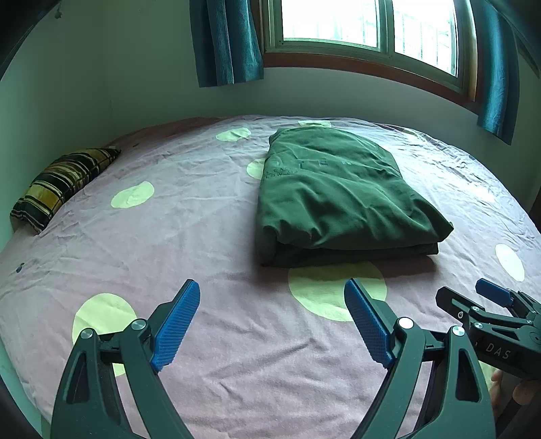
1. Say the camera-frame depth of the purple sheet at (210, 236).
The depth is 26.3 cm.
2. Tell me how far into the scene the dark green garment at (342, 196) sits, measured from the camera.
It's about 22.0 cm away.
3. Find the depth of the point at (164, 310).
Somewhere near 7.9 cm.
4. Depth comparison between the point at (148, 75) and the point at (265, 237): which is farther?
Probably the point at (148, 75).
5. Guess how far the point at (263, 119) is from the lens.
About 66.1 cm from the camera.
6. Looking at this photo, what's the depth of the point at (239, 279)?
Depth: 21.1 cm.
